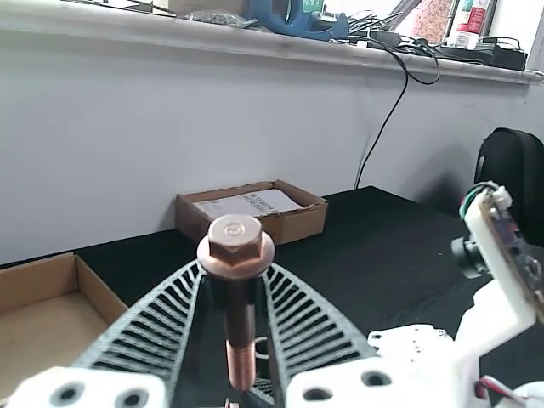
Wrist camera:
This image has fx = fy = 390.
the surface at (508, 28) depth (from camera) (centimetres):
130.7
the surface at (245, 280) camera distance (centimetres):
11.5
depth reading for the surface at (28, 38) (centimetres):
44.0
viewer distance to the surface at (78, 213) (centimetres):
53.5
